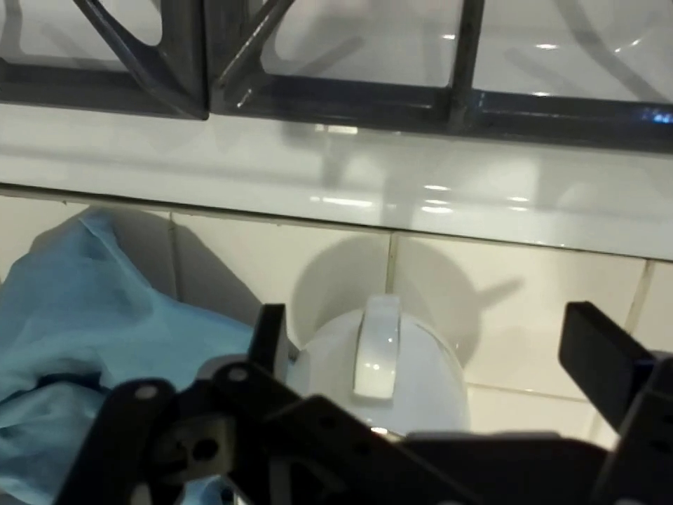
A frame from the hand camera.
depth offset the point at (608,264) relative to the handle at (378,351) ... 2.5 inches
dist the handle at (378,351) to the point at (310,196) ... 3.9 inches
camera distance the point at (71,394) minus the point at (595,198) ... 3.0 inches
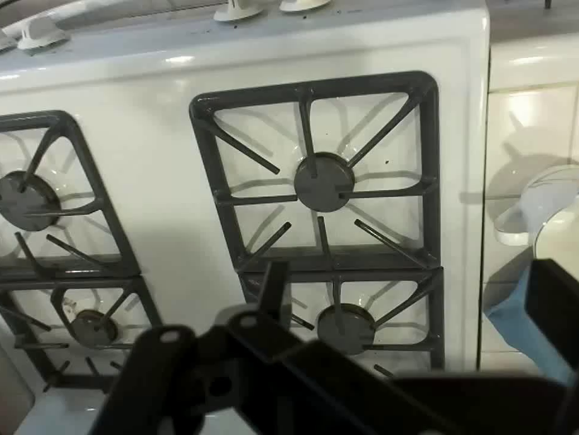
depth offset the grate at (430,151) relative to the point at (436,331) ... -4.3 inches
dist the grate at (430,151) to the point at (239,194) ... 8.9 inches
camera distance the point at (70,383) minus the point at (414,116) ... 13.1 inches
